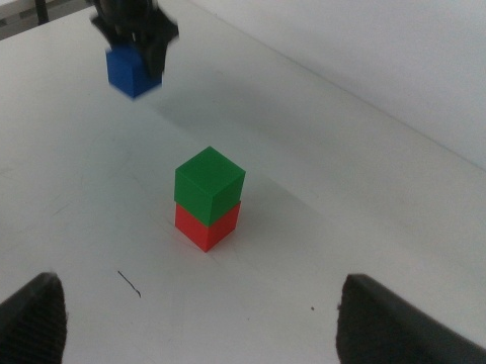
Prompt: What distance is the green cube from the robot's fingertips? [centimetres] Reply in plain English.
Response: That's about 33.5 centimetres.

